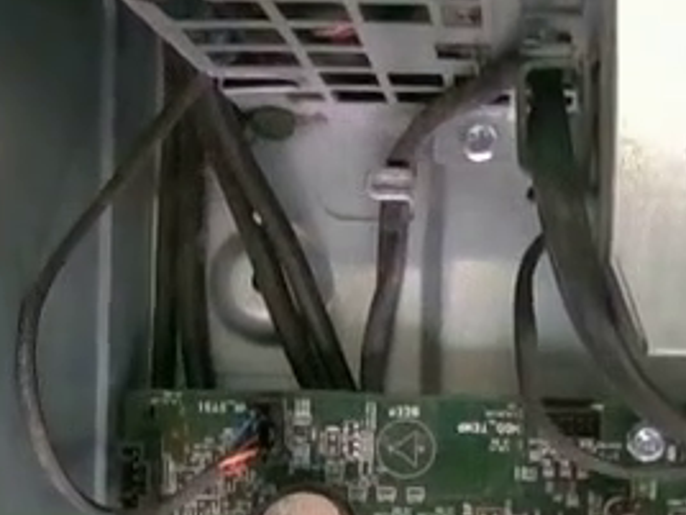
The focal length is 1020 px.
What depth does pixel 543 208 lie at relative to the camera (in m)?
0.145

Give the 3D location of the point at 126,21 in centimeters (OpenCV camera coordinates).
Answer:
(-4.4, -4.8, 22.5)

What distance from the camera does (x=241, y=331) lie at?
0.236 metres

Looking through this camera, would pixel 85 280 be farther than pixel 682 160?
Yes

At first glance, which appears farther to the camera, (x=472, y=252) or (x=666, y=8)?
(x=472, y=252)

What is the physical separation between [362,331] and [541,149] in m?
0.093

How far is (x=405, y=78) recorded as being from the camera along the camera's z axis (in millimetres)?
205

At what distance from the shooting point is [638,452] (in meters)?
0.204

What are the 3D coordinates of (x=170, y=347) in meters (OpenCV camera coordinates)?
(-0.038, 0.020, 0.235)

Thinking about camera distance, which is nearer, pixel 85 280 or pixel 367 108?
pixel 85 280

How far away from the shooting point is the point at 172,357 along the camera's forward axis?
0.769 feet

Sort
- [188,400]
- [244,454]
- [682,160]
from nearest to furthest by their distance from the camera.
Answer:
[682,160], [244,454], [188,400]

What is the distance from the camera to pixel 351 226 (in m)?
0.236

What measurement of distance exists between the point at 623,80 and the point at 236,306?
4.95 inches

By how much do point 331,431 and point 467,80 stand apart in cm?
7.7

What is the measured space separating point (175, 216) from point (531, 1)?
0.364 feet

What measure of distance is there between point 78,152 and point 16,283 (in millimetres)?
34

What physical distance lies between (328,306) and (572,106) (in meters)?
0.095

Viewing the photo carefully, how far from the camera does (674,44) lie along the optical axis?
0.131 m

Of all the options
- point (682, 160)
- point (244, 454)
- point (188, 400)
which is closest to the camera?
point (682, 160)

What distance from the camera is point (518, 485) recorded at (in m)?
0.208

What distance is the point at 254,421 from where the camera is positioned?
20.0 cm

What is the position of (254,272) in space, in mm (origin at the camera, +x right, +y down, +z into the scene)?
(-19, 4, 232)
